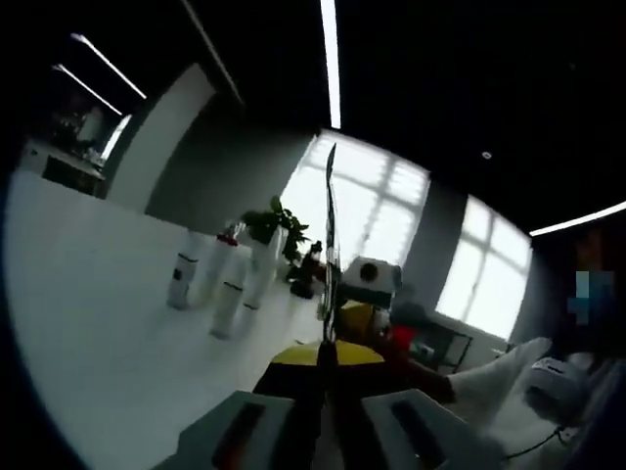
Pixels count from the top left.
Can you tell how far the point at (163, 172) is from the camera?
203.4 centimetres

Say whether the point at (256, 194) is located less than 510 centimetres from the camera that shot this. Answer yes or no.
yes

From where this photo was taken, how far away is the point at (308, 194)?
253.3 centimetres

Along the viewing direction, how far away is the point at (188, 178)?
242.1 centimetres

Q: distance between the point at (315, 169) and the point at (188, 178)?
186.7 centimetres

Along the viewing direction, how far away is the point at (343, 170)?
257.0 centimetres

